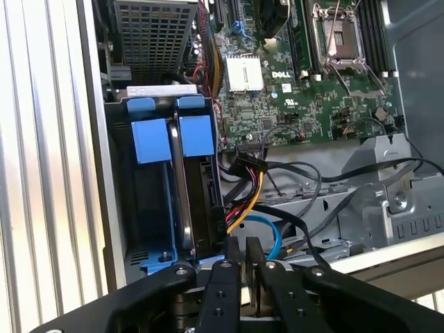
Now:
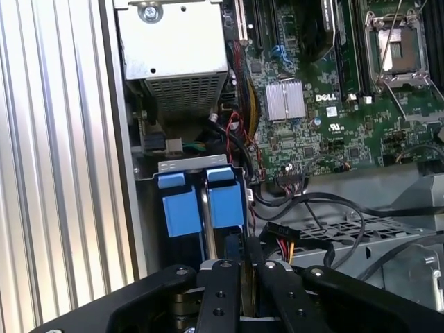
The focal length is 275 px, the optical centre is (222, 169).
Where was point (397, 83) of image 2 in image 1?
[341, 66]
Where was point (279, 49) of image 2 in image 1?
[238, 25]
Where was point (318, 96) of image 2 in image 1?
[274, 73]
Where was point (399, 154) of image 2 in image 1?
[346, 127]
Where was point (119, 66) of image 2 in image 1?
out of view
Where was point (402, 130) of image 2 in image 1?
[347, 106]
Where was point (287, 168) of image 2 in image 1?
[247, 138]
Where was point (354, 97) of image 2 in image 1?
[306, 73]
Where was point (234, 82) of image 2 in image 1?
[196, 52]
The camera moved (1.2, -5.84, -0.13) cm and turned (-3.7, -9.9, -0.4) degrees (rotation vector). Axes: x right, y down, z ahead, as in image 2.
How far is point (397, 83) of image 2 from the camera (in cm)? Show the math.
In image 1: (341, 66)
Lens distortion: small
Corrected for the turn = (341, 66) rotated by (3.7, 9.9, 0.4) degrees = (408, 35)
Shift in y = 35 - 83 = -48 px
Pixels from centre = 35 - 169 = -134 px
Depth = (focal length · move down - pixels from centre · move ahead) / shift = (275 · (-5.84) - (-134) · (-0.13)) / (-48) = (-1606 - 17.42) / (-48) = -1623.42 / (-48) = 33.8 cm
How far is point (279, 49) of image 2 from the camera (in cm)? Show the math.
In image 1: (238, 25)
Lens distortion: small
Corrected for the turn = (238, 25) rotated by (3.7, 9.9, 0.4) degrees = (289, -2)
Shift in y = -2 - 49 = -51 px
Pixels from centre = -2 - 169 = -171 px
Depth = (focal length · move down - pixels from centre · move ahead) / shift = (275 · (-5.84) - (-171) · (-0.13)) / (-51) = (-1606 - 22.23) / (-51) = -1628.23 / (-51) = 31.9 cm
